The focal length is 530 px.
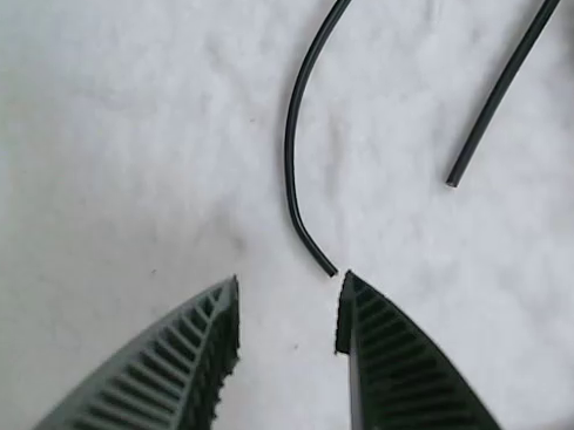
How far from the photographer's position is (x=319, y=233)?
17.4 centimetres

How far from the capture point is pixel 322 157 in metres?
0.176

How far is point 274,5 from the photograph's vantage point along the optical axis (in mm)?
184

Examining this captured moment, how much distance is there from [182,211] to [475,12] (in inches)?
4.63

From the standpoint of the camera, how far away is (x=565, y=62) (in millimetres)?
168

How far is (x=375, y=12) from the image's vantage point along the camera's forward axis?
0.587ft

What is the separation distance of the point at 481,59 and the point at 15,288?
17.7 cm

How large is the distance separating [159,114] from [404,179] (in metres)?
0.088

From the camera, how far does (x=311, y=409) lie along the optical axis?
169 millimetres

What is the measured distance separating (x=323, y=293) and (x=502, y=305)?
0.178ft

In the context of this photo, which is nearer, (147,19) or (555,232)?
(555,232)

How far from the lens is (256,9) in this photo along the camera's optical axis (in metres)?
0.185

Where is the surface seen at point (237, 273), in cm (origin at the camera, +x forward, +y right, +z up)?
(17.6, -1.6, -2.0)

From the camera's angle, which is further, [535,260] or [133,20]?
[133,20]

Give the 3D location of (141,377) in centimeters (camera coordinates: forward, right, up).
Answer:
(9.4, -2.6, -2.9)

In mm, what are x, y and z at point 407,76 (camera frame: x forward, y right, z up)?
(175, 40, 46)

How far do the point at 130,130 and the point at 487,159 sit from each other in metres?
0.121

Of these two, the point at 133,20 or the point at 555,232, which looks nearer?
the point at 555,232

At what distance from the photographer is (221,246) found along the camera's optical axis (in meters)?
0.178

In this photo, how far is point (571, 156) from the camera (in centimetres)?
16.5

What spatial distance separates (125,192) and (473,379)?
129 millimetres
